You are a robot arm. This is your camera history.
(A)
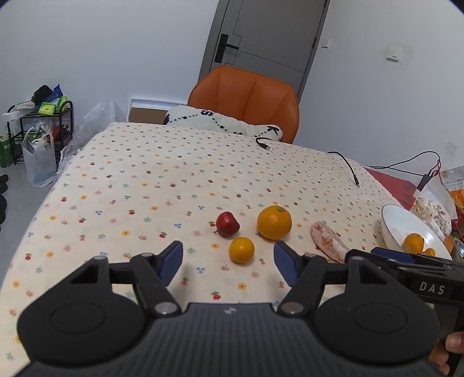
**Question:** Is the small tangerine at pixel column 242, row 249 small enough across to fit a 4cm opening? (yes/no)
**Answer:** Yes.

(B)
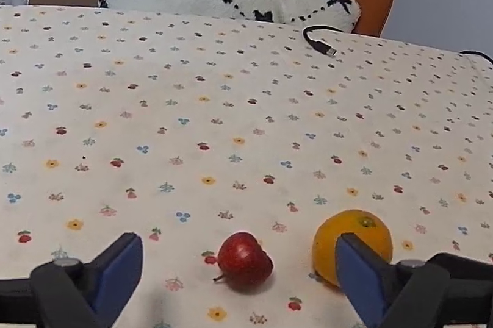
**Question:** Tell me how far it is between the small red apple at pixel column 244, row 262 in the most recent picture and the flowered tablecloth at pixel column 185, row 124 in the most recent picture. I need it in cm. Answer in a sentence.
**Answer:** I'd say 13.1cm.

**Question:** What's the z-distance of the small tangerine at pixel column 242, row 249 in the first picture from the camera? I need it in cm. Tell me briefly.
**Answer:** About 19.1cm from the camera.

